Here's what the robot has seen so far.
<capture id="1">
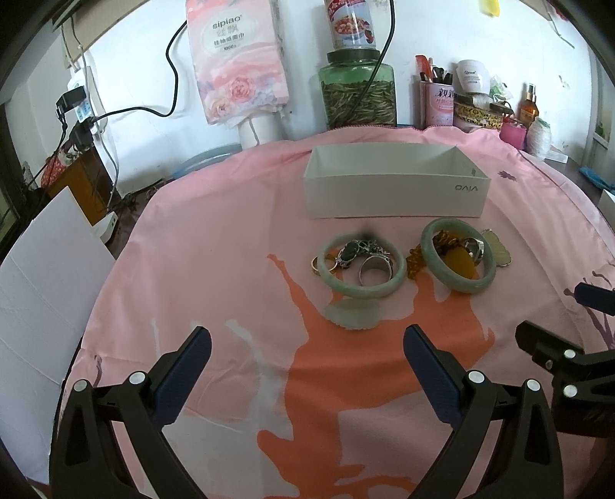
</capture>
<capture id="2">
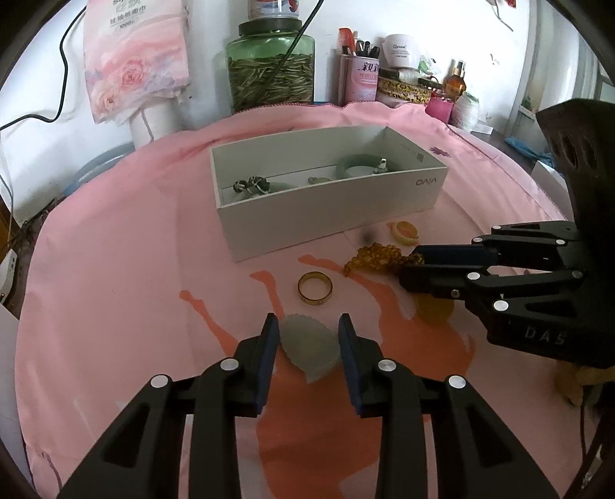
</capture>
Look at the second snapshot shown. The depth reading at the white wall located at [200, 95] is 276 mm.
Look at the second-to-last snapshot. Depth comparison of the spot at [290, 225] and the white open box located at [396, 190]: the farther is the spot at [290, 225].
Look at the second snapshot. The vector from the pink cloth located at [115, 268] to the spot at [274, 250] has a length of 138 mm.
